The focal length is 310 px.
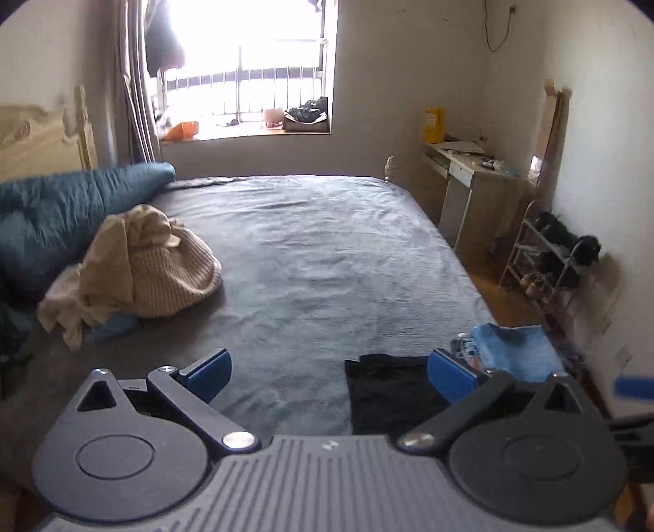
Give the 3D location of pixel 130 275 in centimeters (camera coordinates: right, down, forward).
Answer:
(-56.3, -1.7, 73.3)

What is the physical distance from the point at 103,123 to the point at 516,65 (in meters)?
3.224

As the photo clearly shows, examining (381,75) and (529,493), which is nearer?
(529,493)

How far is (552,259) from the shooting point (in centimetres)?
120.2

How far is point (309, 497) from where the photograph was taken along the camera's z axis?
45 millimetres

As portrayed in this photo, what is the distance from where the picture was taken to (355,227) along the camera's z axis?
1.205m

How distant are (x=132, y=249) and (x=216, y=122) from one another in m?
2.124

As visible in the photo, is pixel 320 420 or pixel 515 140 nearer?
pixel 320 420

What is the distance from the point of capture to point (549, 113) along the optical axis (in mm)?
1165

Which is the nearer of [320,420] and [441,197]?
[320,420]

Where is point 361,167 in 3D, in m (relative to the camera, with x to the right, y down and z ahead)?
(0.253, -0.881, 2.239)

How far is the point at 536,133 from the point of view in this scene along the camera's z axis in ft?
4.424

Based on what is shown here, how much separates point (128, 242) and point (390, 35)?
6.876 ft

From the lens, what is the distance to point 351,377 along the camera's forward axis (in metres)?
0.634

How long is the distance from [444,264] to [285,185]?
939mm

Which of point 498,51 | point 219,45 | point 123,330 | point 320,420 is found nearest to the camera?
point 320,420

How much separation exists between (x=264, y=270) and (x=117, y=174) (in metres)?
1.148

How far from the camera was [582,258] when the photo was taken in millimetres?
1036

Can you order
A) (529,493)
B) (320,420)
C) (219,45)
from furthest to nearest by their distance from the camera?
(219,45) > (320,420) > (529,493)

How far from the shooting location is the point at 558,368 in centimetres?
48.0

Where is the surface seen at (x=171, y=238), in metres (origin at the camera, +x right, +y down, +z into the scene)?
(-0.492, -0.135, 0.859)

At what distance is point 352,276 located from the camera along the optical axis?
94.6cm

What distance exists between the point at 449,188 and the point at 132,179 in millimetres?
1887
